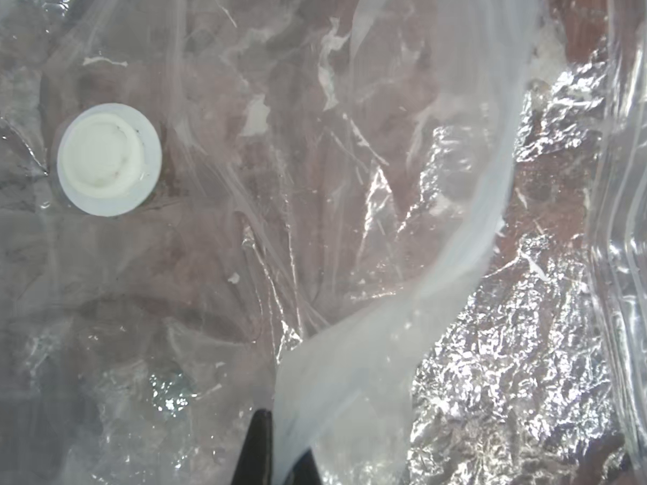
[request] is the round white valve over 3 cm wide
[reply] Yep
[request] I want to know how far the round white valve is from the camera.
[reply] 18.9 cm
